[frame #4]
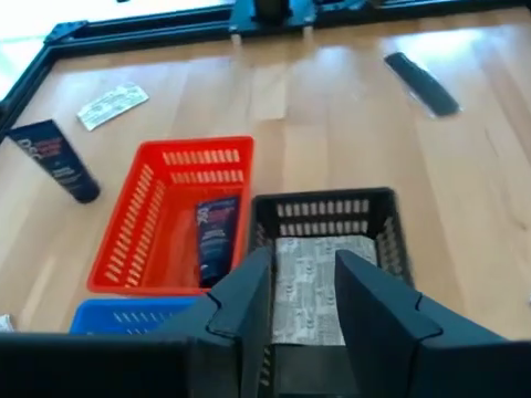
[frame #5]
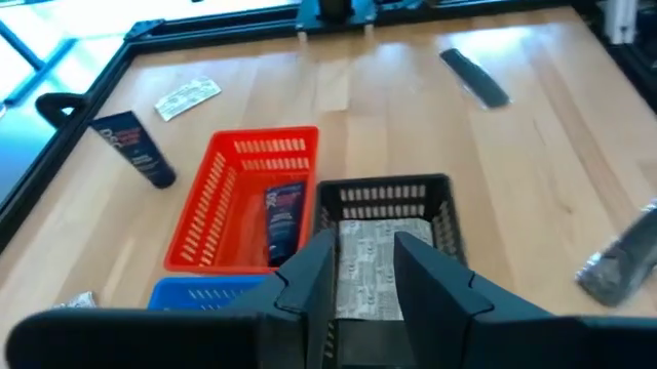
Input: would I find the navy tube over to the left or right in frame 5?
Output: left
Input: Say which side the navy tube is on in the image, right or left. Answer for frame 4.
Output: left
